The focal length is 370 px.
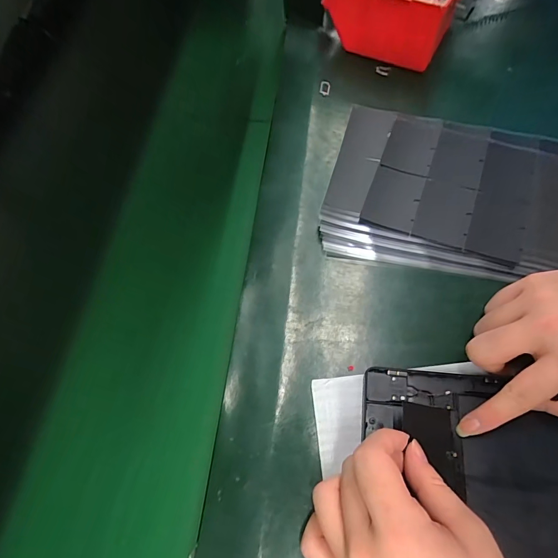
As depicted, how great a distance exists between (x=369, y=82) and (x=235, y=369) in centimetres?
35.9

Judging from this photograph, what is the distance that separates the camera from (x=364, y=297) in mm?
300

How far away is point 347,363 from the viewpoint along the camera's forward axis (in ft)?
0.887

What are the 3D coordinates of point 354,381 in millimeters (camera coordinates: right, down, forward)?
(56, 77, 261)

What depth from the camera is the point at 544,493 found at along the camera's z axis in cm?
21.3

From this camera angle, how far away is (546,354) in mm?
216

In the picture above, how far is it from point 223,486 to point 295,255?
0.188m

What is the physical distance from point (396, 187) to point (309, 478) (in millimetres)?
257

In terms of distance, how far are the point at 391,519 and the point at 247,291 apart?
0.645 ft

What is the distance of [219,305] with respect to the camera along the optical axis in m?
0.372

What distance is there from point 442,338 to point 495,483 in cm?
10.6

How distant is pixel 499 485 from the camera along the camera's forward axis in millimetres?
218

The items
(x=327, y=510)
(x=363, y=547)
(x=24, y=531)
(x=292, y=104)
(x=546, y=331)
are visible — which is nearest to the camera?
(x=363, y=547)

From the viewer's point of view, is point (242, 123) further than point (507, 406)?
Yes

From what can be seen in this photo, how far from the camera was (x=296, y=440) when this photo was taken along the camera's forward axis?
243mm

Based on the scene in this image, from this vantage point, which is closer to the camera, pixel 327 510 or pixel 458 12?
pixel 327 510

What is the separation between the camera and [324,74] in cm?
43.9

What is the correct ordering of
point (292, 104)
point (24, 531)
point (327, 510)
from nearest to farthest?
point (327, 510) < point (24, 531) < point (292, 104)

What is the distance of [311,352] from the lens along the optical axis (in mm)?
276

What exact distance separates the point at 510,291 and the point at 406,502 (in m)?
0.176

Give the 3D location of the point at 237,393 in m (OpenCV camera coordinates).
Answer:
(-0.029, 0.085, 0.262)

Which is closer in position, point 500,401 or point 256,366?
point 500,401

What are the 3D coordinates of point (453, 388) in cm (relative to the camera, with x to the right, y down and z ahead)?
(12.9, 8.1, 25.4)
